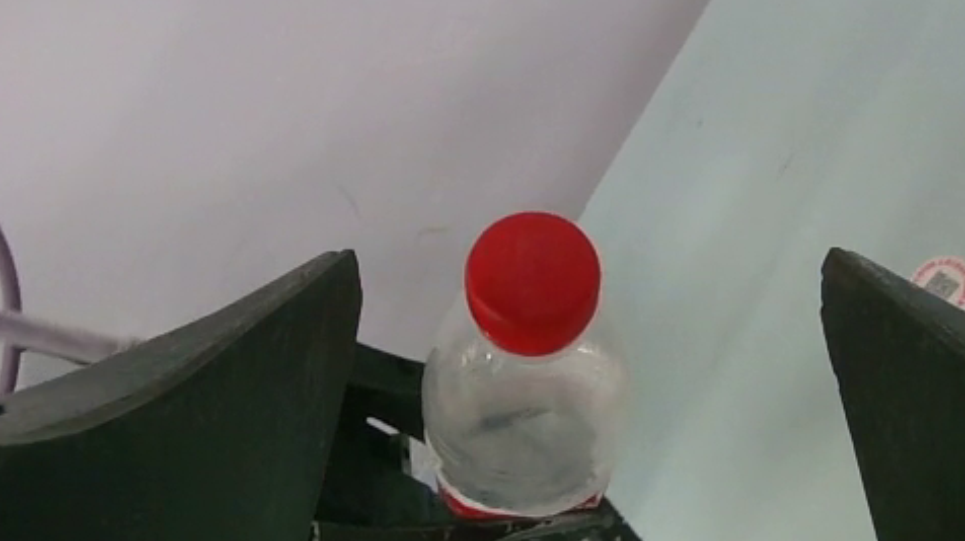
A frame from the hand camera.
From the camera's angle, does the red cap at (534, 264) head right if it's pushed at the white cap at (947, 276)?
Yes.
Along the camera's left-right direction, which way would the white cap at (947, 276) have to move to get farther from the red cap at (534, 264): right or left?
Right.
